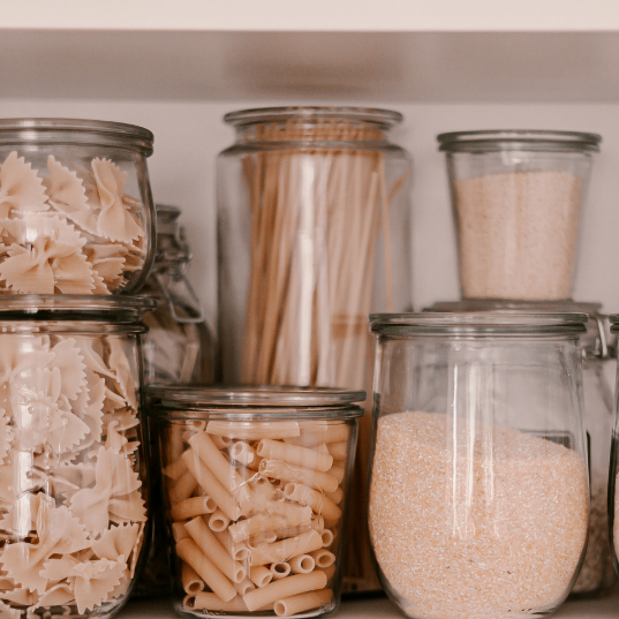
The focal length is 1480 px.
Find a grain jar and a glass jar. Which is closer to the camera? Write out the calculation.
Grain jar: at (477, 462), depth ≈ 73.1 cm
Glass jar: at (311, 256), depth ≈ 82.4 cm
Compare the depths: 73.1 < 82.4
Closer: grain jar
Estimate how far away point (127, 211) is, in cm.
76.9
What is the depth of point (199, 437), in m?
0.74
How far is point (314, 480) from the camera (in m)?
0.75
